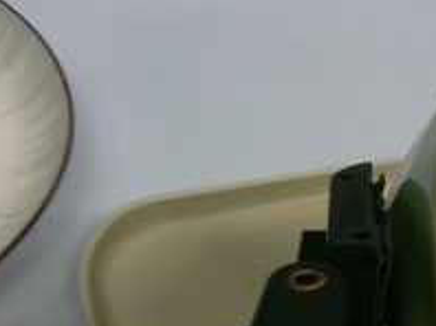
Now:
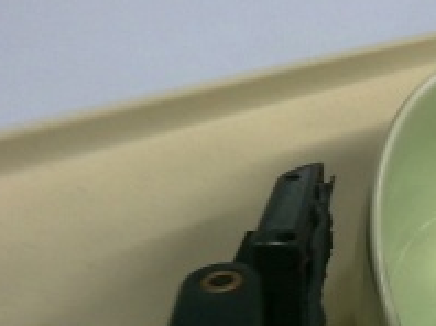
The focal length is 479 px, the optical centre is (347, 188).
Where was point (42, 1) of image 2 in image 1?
[228, 95]
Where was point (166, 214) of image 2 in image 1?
hidden
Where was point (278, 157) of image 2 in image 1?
hidden
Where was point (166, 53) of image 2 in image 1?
[304, 140]
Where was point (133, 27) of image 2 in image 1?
[283, 119]
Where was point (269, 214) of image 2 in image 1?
on the gripper
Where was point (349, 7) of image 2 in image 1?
[418, 119]
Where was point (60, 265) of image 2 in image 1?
[255, 272]
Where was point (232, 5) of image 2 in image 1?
[343, 110]
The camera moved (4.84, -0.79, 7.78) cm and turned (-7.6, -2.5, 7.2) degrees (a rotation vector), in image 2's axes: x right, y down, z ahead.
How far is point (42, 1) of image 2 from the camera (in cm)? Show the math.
In image 1: (228, 95)
Lens distortion: small
With the camera's turn undone = (228, 95) rotated by (7.6, 2.5, -7.2) degrees = (231, 43)
Disparity in x = 231 − 42 = 189 px
Pixels from centre = 231 − 347 = -116 px
Depth = (focal length × move right − pixels from centre × move ahead) ÷ disparity = (479 × 4.84 − (-116) × 7.78) ÷ 189 = (2318.36 − (-902.48)) ÷ 189 = 3220.84 ÷ 189 = 17.0 cm
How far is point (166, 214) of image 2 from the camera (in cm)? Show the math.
In image 1: hidden, so can't triangulate
Depth by eye ≈ 13.8 cm
